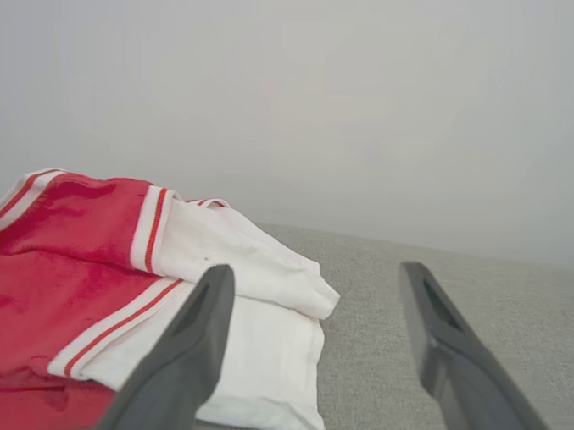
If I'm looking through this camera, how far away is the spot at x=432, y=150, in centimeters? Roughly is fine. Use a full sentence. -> Along the camera's viewing axis, the spot at x=432, y=150 is 58 cm out.
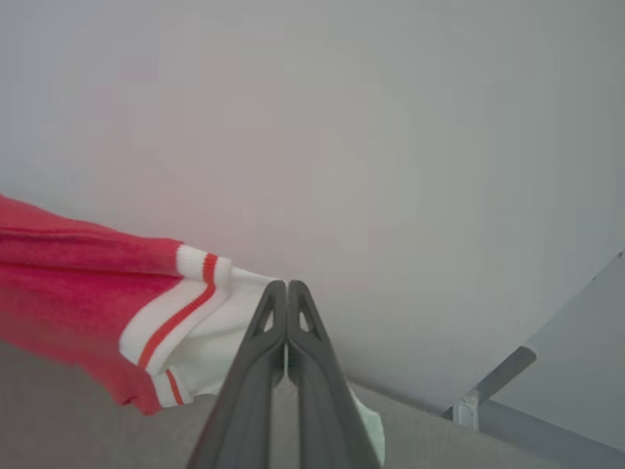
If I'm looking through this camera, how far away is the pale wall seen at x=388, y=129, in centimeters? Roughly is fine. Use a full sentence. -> Along the camera's viewing axis, the pale wall seen at x=388, y=129 is 29 cm out.
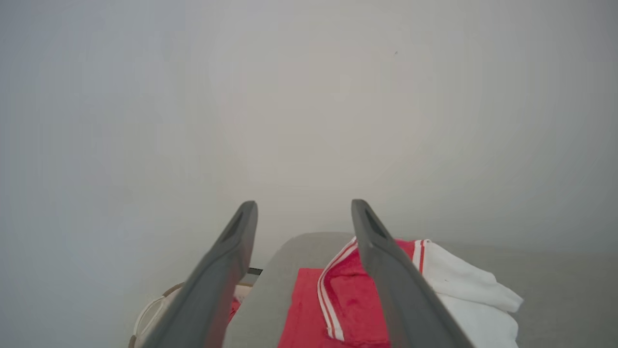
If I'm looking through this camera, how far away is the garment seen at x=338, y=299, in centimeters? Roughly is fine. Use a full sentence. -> Along the camera's viewing axis, the garment seen at x=338, y=299 is 31 cm out.
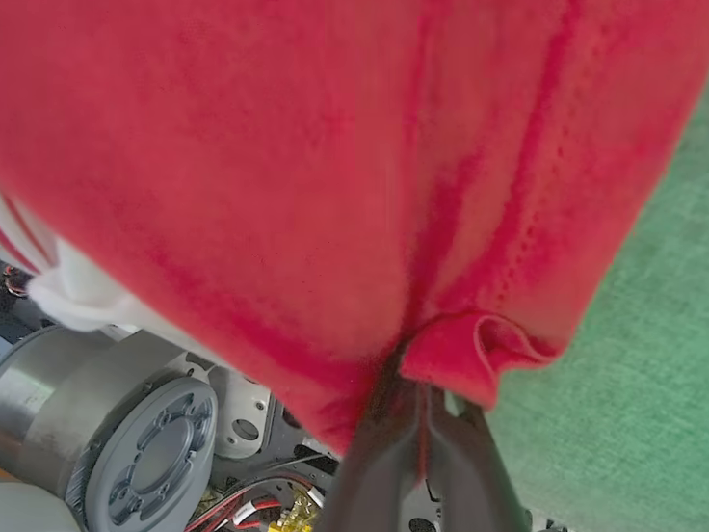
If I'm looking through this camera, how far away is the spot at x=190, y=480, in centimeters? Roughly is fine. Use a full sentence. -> Along the camera's viewing axis, the spot at x=190, y=480 is 37 cm out.
